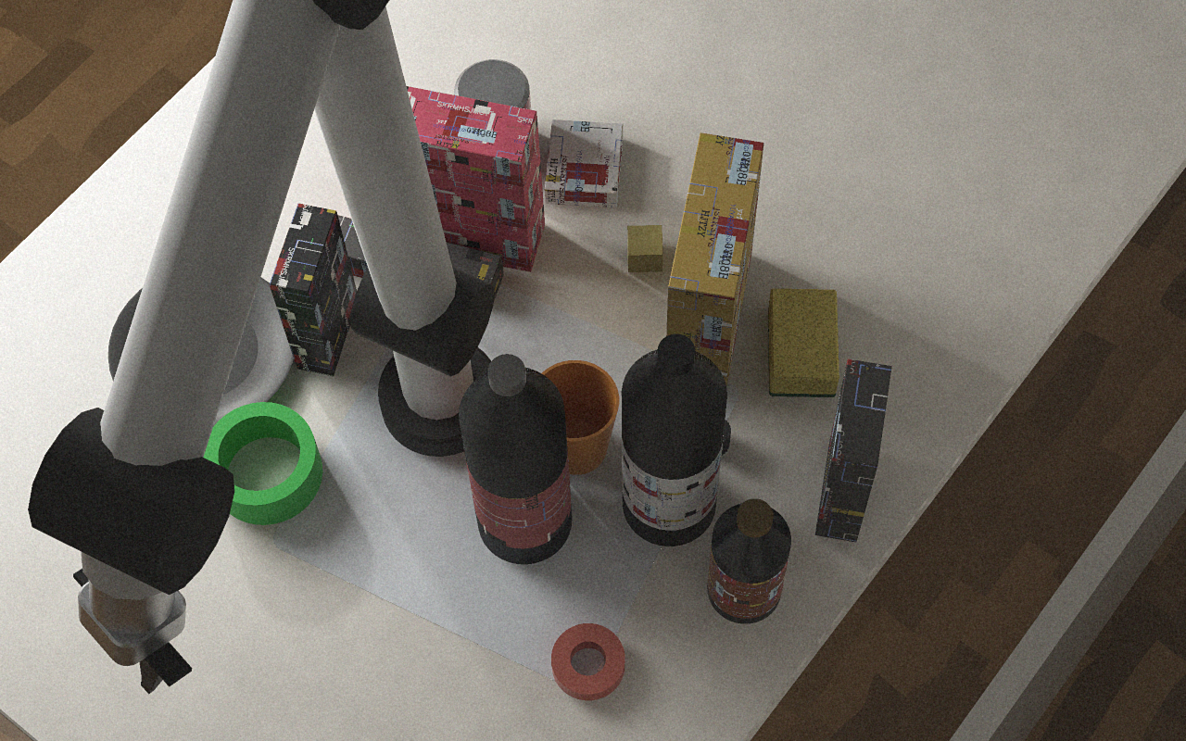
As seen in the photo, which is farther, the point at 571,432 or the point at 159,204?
the point at 159,204

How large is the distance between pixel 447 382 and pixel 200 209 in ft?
1.975

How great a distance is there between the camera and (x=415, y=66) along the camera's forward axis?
2.080 m

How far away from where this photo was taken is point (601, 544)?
6.018 feet

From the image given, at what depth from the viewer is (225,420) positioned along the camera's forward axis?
1.844m

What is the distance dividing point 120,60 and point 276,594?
1574mm

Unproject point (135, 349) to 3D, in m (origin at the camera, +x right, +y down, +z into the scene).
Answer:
(-0.283, -0.013, 1.225)

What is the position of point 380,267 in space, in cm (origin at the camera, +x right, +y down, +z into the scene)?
(-17.0, -8.3, 158.7)

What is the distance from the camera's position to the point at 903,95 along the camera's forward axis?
2053 mm

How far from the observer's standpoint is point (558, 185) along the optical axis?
1977mm

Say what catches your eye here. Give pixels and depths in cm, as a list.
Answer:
- bottle (517,460): 161.8 cm

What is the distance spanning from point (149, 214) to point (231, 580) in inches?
16.16

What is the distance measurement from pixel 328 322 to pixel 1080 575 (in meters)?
0.801

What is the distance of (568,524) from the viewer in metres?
1.817

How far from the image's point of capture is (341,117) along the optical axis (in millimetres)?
1366

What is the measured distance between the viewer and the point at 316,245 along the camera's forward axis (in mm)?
1787

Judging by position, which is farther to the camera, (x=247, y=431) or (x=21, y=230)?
(x=21, y=230)

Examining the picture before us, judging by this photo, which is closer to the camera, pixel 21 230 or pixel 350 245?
pixel 350 245
